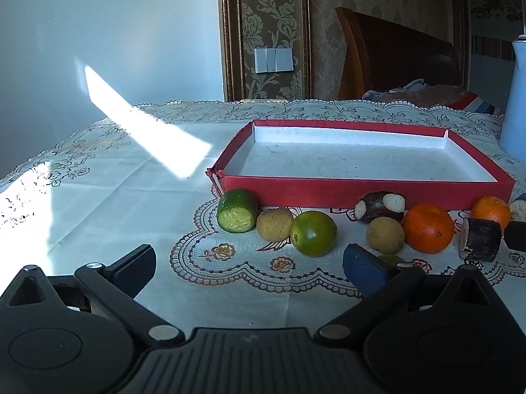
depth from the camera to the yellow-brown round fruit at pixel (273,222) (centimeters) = 21.4
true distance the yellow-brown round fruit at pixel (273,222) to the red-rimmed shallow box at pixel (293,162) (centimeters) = 16.1
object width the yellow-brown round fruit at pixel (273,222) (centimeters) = 2.7
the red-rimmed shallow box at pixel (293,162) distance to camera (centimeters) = 36.2
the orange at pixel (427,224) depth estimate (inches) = 7.4
